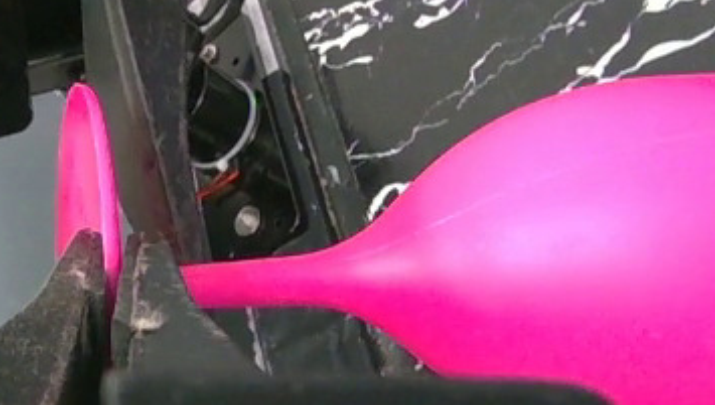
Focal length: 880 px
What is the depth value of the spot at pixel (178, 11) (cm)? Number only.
17.8
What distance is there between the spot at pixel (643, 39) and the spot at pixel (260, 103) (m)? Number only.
0.238
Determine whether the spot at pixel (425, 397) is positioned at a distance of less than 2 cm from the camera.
No.
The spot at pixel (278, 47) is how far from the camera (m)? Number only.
0.605
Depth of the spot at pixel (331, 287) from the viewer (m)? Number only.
0.170
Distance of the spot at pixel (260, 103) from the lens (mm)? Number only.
586
